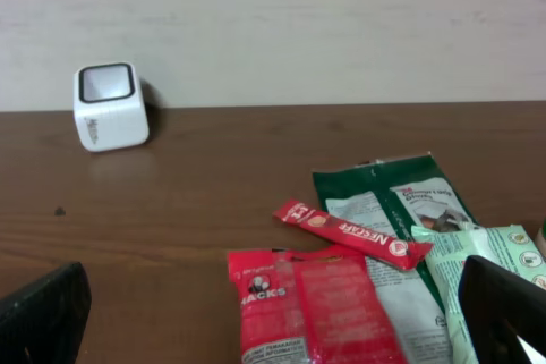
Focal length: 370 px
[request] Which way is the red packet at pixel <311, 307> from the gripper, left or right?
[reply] Pretty sure it's right.
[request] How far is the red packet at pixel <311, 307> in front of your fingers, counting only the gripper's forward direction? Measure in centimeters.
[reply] Around 11.2 cm forward.
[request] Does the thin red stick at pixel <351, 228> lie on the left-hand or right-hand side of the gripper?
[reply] The thin red stick at pixel <351, 228>? right.
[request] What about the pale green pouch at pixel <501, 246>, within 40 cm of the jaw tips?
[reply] Yes
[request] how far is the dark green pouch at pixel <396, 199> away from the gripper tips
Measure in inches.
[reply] approx 11.8 in
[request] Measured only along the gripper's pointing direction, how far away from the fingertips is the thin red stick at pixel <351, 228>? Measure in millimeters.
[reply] 201 mm ahead.
